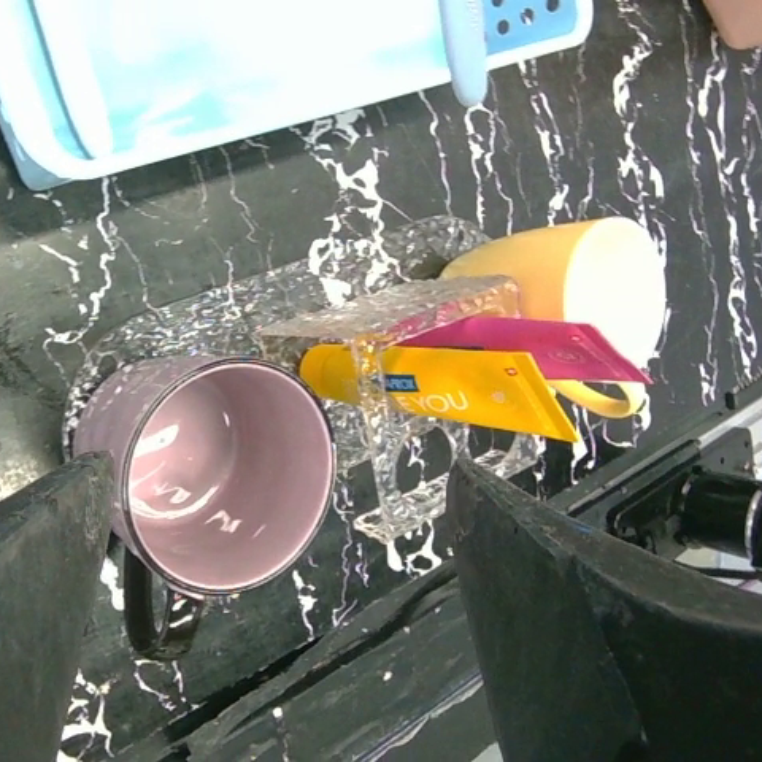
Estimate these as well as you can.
**Question:** How much more must the gripper move forward for its fingers to be level with the yellow tube at pixel [475, 388]? Tell me briefly.
**Answer:** Still 8.8 centimeters.

**Question:** Distance of the toothbrush at pixel [73, 75] from the gripper fingertips? Tell me briefly.
**Answer:** Estimated at 22.9 centimeters.

**Question:** What advance is still needed to bring the fingertips level with the yellow mug at pixel [583, 265]? Tell me briefly.
**Answer:** The yellow mug at pixel [583, 265] is 16.6 centimeters ahead.

**Question:** I want to know the distance between the gripper fingertips and the blue basket at pixel [213, 75]. Tell me briefly.
**Answer:** I estimate 24.9 centimeters.

**Question:** Left or right of the claw is the yellow tube at pixel [475, 388]? Tell me briefly.
**Answer:** From what I can see, right.

**Question:** Is the yellow mug at pixel [583, 265] left or right of the robot hand? Tell me briefly.
**Answer:** For the yellow mug at pixel [583, 265], it's right.

